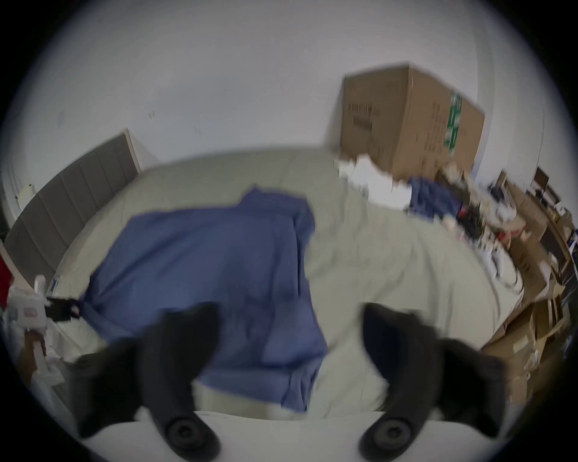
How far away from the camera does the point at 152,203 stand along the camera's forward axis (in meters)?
0.539

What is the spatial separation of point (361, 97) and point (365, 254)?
0.778 meters

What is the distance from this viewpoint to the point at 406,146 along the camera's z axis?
18.02 inches

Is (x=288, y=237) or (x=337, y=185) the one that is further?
(x=337, y=185)

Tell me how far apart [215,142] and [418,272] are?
47.79 inches

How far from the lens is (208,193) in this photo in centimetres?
55.8

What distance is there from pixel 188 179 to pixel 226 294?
633 millimetres

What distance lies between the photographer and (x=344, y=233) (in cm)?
39.5

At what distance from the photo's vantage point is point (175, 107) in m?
0.750

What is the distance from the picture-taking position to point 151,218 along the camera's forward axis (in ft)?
1.455

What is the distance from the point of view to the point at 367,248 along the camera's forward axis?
1.177 ft

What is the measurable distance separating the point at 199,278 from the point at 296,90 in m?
1.066

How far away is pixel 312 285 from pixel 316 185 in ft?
1.268

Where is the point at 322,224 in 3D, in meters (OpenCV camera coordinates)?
(0.084, -0.019, 0.422)

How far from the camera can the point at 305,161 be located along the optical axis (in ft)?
2.514

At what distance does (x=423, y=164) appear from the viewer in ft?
1.624

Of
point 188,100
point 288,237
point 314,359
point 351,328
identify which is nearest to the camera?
point 314,359

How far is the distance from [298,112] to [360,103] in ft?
1.293

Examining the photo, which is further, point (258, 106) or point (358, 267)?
point (258, 106)

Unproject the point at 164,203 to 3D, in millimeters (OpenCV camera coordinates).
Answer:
(-465, -107, 530)

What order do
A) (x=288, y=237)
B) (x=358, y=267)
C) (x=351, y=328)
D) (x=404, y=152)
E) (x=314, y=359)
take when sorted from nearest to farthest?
(x=314, y=359) < (x=351, y=328) < (x=358, y=267) < (x=288, y=237) < (x=404, y=152)

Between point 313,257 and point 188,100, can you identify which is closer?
point 313,257

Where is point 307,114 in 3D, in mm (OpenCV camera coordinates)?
(117, -723, 891)
